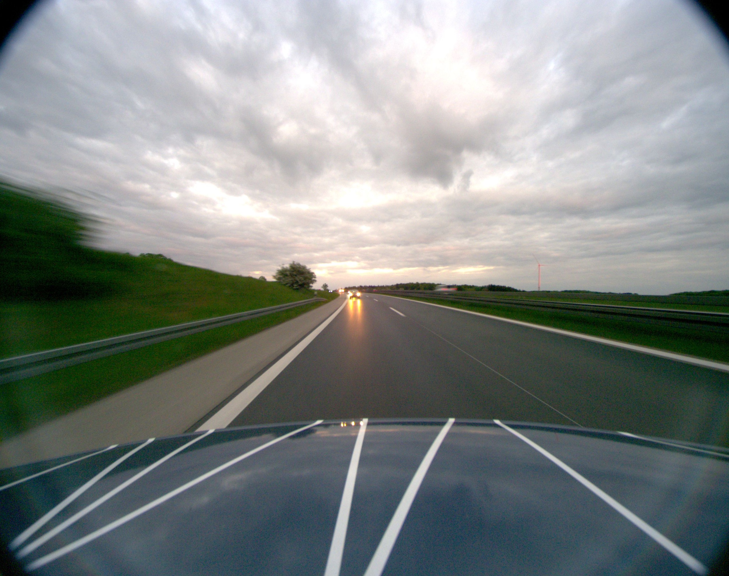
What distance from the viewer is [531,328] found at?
9.33m

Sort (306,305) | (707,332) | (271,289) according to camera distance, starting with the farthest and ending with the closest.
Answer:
(271,289) → (306,305) → (707,332)

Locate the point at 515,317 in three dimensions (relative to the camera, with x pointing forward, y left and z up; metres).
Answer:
(11.67, -6.81, -1.21)

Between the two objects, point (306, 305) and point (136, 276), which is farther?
point (306, 305)

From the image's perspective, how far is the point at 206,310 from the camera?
41.1 feet

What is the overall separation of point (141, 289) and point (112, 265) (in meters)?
2.15

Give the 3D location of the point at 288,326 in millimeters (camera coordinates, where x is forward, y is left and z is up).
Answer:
(11788, 3562, -1625)

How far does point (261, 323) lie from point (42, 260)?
682 cm

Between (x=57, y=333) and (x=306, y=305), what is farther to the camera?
(x=306, y=305)

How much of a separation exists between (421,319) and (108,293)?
1311cm

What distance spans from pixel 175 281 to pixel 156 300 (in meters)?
3.96

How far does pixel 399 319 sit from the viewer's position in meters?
13.0

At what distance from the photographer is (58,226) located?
33.5 ft

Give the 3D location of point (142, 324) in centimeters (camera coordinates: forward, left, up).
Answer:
(861, 751, -112)

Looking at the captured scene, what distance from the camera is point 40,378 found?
344cm

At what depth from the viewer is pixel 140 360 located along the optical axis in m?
5.37

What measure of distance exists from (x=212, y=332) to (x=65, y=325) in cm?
404

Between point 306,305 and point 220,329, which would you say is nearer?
point 220,329

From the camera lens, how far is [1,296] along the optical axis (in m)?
6.78

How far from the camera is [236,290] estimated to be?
66.4ft

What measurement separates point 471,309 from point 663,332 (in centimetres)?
1008

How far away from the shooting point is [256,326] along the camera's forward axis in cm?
1021

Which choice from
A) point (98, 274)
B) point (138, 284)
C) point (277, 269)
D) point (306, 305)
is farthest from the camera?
point (277, 269)
